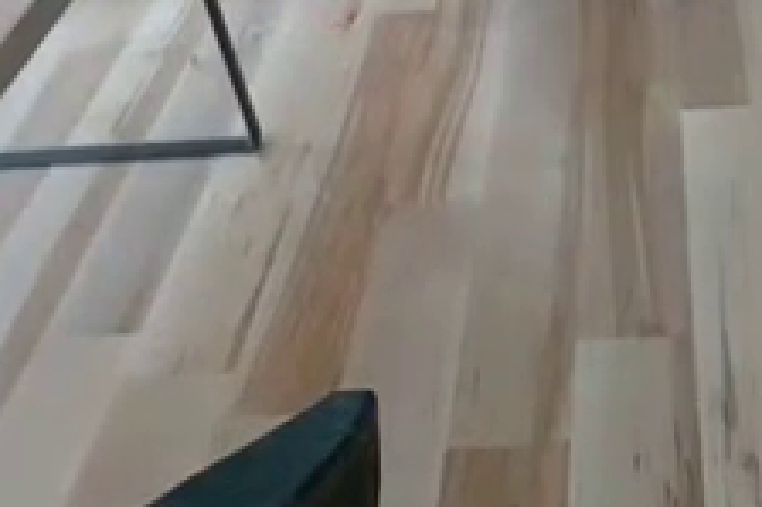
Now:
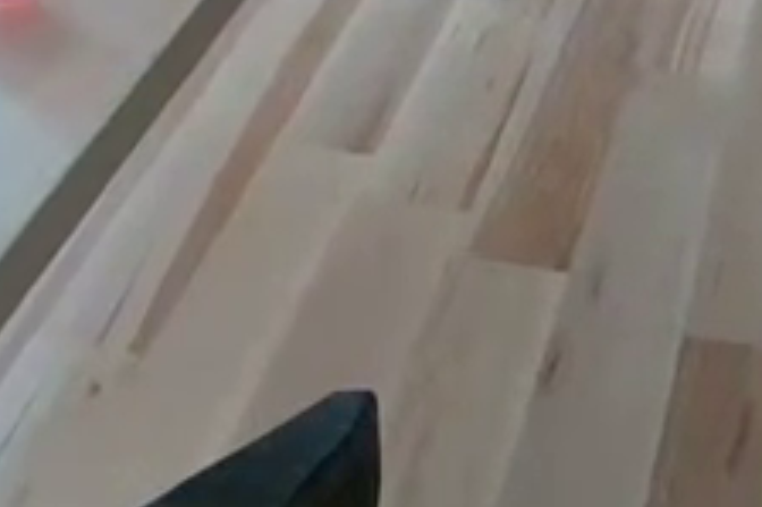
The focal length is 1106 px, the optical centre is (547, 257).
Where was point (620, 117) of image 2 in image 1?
[375, 252]
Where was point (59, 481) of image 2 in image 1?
out of view
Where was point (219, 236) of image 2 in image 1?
out of view
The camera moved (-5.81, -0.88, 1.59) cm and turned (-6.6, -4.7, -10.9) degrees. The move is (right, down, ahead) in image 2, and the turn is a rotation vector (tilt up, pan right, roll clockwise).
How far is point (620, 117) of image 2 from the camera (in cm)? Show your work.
Match in image 1: (375, 252)
Lens distortion: small
Without the rotation = (375, 252) rotated by (6.6, 4.7, 10.9) degrees = (482, 101)
Parallax in x = 482 - 620 = -138 px
Pixels from centre = 482 - 547 = -65 px
Depth = (focal length × move right - pixels from centre × move ahead) / parallax = (1106 × (-5.81) - (-65) × 1.59) / (-138) = (-6425.86 - (-103.35)) / (-138) = -6322.51 / (-138) = 45.8 cm
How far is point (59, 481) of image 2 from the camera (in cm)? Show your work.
Match in image 1: out of view, so can't triangulate
Depth ≈ 35.2 cm
